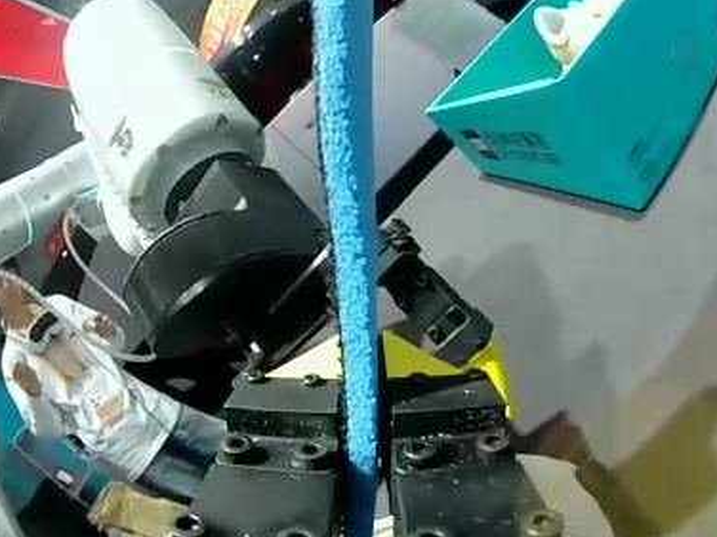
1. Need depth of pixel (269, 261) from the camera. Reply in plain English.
It's roughly 157 mm from the lens.
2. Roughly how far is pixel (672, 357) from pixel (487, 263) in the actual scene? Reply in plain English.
266 mm or so.
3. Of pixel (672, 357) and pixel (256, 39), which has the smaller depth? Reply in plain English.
Pixel (672, 357) is closer to the camera.
